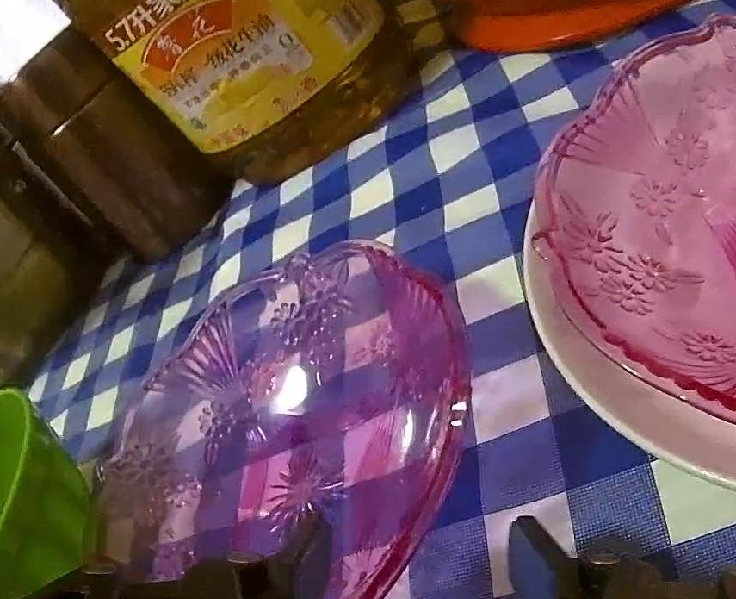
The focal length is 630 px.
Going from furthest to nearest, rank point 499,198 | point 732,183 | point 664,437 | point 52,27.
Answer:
1. point 52,27
2. point 499,198
3. point 732,183
4. point 664,437

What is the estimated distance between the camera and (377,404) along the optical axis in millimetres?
252

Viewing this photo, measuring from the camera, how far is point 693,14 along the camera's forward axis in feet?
1.00

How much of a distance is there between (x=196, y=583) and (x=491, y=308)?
18.7 cm

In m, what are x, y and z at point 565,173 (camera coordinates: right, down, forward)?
(0.065, -0.043, 0.204)

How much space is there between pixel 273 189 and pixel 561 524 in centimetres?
32.4

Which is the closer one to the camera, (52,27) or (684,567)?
(684,567)

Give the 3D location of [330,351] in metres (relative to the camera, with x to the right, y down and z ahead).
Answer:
(-0.017, 0.023, 0.288)

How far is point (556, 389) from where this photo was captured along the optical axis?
8.30 inches

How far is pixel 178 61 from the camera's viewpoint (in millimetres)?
363

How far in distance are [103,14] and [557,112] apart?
10.83 inches

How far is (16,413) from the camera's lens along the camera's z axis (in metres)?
0.32

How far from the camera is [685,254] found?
0.20 metres

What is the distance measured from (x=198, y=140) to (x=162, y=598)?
383 mm

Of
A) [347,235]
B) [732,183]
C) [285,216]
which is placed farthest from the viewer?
[285,216]

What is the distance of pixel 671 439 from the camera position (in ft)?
0.45

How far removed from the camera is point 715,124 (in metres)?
0.21

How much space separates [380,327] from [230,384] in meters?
0.09

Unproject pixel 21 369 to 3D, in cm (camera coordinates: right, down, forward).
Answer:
(-30.7, 5.3, 51.0)

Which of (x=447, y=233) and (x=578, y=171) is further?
(x=447, y=233)

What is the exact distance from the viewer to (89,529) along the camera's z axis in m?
0.29

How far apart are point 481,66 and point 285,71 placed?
122 millimetres

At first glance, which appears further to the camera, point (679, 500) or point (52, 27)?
point (52, 27)
